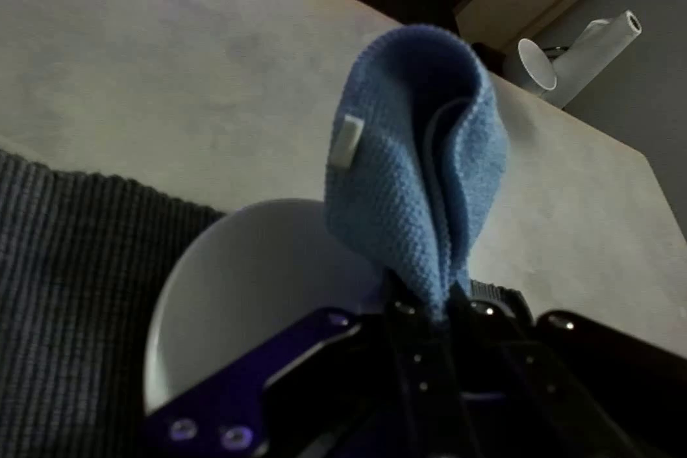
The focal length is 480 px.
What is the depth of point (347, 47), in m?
0.284
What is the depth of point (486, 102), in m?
0.135
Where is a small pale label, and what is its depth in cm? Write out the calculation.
Position in the image: (345, 141)
Opposite edges: (336, 168), (354, 116)
Span in pixels = sqrt((354 - 336)**2 + (168 - 116)**2) = 55 px
Actual span ~ 1.5 cm
Distance = focal length * actual span / span in pixels = 480 * 1.5 / 55 = 13.1 cm
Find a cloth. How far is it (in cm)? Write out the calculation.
Position in the image: (396, 195)
Opposite edges: (381, 266), (453, 35)
Span in pixels = sqrt((453 - 381)**2 + (266 - 35)**2) = 242 px
Actual span ~ 6.8 cm
Distance = focal length * actual span / span in pixels = 480 * 6.8 / 242 = 13.5 cm
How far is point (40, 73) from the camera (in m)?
0.168
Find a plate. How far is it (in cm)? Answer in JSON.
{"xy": [256, 279], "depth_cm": 16.9}
